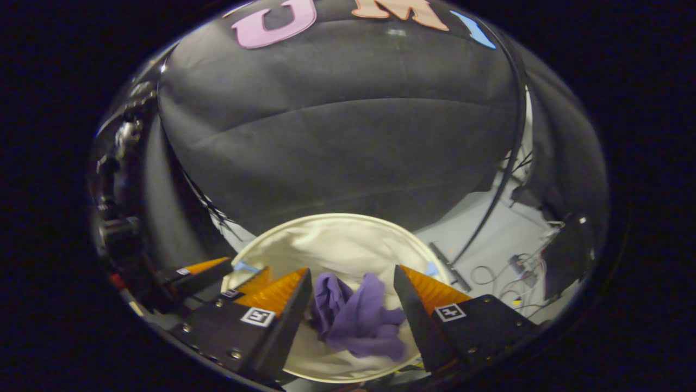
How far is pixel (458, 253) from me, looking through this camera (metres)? 0.714m
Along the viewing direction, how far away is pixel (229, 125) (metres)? 0.370m
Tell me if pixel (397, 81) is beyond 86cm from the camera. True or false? false
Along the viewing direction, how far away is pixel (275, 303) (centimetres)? 8.0cm
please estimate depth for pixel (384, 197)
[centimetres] 62.1cm
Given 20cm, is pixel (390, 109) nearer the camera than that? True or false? false
